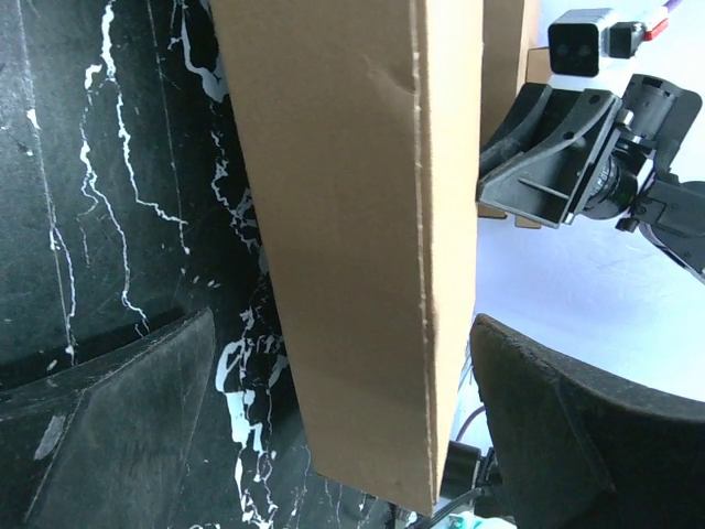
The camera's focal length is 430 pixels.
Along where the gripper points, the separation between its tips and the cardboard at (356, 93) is 17 mm.
